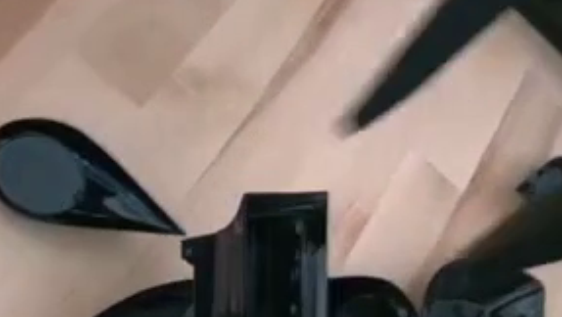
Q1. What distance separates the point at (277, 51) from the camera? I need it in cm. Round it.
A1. approx. 38 centimeters

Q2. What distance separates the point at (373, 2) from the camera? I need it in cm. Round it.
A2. approx. 44 centimeters

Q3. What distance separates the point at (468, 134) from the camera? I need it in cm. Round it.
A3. approx. 44 centimeters

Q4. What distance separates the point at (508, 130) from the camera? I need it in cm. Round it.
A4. approx. 46 centimeters

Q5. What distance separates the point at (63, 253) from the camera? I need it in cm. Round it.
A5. approx. 28 centimeters

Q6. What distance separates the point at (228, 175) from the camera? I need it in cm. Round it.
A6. approx. 34 centimeters

